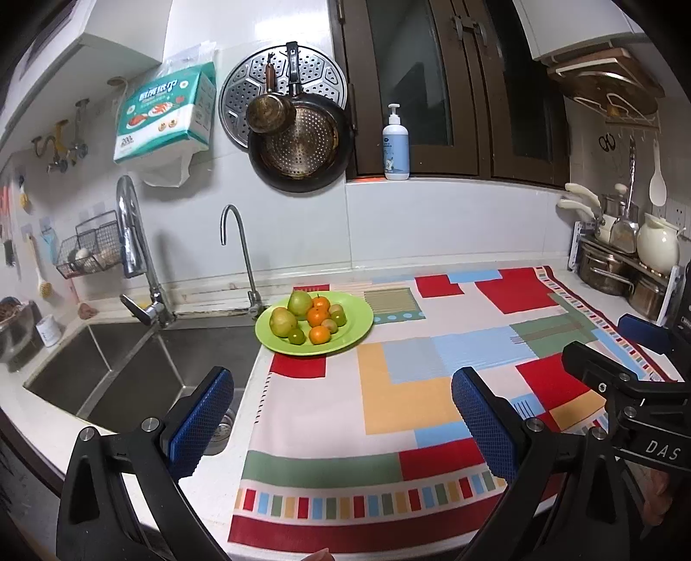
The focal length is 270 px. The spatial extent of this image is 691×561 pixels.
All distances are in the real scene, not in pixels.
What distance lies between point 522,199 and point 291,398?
71.5 cm

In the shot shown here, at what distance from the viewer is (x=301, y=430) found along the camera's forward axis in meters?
0.28

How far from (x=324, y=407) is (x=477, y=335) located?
0.29m

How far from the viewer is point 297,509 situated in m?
0.19

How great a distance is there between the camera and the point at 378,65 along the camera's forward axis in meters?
0.48

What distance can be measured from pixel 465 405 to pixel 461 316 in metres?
0.43

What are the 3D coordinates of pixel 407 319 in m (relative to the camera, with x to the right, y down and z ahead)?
(0.122, 0.049, 0.490)

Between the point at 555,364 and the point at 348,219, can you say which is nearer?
the point at 555,364

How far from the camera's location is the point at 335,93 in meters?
0.45

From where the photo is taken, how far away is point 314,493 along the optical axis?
20.5 centimetres

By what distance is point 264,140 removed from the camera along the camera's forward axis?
0.46 metres

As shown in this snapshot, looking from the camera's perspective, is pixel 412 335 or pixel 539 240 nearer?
pixel 412 335

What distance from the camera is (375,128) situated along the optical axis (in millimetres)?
553

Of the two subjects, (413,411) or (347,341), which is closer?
(413,411)

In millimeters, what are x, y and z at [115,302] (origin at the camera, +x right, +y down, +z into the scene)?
(-763, 31, 649)

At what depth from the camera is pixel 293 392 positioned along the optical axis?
0.34 metres

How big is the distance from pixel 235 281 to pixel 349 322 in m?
0.33
